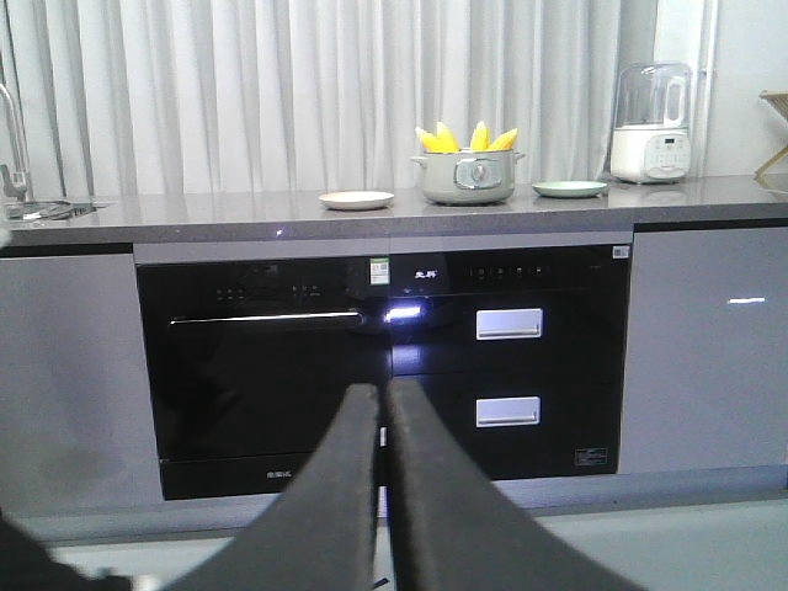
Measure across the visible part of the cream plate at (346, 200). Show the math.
True size ~ 17.8 cm
Edges: (320, 200), (390, 200)
Size in the image = 390 - 320 = 70 px
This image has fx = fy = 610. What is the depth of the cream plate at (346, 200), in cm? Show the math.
Distance = focal length * true size / size in the image = 610 * 17.8 / 70 = 155.1 cm
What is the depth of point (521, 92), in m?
2.016
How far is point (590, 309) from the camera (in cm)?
152.6
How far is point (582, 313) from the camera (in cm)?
152.6
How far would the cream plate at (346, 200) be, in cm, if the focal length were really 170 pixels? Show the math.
Distance = focal length * true size / size in the image = 170 * 17.8 / 70 = 43.2 cm
